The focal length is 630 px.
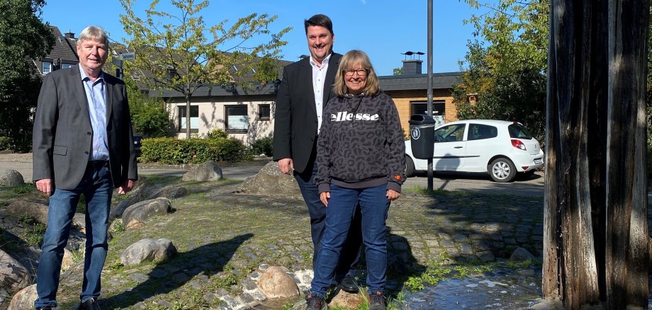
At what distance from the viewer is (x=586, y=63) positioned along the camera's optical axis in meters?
3.89

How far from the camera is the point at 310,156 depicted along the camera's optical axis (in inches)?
177

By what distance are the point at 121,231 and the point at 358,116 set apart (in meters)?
4.70

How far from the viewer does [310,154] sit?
4488 millimetres

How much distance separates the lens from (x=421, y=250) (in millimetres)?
6422

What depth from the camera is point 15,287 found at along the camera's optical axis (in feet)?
19.1

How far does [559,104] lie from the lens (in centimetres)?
409

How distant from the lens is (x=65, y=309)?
448 centimetres

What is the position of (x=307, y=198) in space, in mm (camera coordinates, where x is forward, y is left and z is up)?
(4652, 133, -320)

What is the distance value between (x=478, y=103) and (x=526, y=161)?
7.22m

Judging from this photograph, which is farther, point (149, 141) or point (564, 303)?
point (149, 141)

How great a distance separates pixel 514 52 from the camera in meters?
17.7

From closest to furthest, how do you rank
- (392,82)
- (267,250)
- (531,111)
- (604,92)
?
(604,92)
(267,250)
(531,111)
(392,82)

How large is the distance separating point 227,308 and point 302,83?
1883mm

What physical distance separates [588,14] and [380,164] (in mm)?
1577

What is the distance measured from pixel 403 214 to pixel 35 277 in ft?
14.5

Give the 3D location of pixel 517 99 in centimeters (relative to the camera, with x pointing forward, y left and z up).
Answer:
(2019, -610, 177)

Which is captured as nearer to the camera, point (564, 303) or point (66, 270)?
point (564, 303)

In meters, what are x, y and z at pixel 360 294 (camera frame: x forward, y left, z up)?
(4.56, -0.25, -1.01)

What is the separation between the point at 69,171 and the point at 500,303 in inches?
123

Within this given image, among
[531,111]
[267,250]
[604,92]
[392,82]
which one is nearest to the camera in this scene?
[604,92]

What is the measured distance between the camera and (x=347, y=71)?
13.8 ft

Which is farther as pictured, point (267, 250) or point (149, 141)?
point (149, 141)
